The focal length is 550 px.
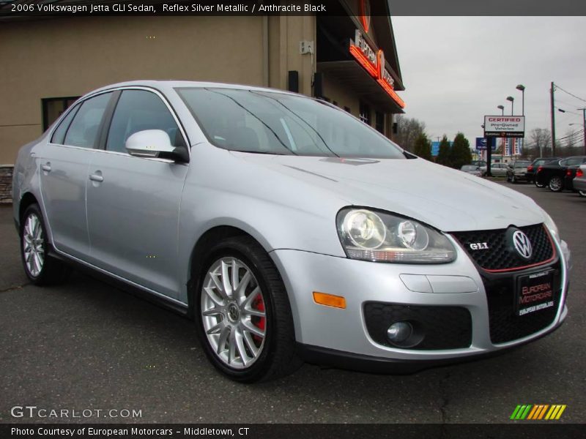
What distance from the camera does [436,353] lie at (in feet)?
7.69

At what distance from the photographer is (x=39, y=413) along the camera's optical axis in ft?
8.08

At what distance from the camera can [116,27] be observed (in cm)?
1301

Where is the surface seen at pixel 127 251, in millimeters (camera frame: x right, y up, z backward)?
(-1007, -194, -3363)

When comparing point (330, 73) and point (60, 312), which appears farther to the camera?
point (330, 73)

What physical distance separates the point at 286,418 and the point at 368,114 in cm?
2110

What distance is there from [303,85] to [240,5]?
2.26 m

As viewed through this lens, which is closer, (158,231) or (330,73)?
(158,231)

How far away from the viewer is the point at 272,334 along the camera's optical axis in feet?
8.18

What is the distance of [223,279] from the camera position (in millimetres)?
2760

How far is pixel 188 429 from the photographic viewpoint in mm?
2346

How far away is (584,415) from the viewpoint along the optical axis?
2479 millimetres

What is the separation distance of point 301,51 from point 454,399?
34.4 ft

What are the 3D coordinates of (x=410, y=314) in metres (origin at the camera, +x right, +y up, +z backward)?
(0.49, -0.40, -2.29)

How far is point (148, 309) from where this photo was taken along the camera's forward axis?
405 centimetres

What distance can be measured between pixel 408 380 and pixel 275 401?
0.74m

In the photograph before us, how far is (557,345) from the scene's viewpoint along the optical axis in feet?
11.0

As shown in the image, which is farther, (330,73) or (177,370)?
(330,73)

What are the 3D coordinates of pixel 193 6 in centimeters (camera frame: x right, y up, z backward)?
(-225, 478, -1241)

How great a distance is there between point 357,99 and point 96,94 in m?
16.1

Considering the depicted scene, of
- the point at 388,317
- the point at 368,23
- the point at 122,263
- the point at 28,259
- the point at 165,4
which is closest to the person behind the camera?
the point at 388,317

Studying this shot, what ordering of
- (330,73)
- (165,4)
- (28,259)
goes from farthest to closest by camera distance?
(330,73), (165,4), (28,259)

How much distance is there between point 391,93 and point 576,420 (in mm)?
17515
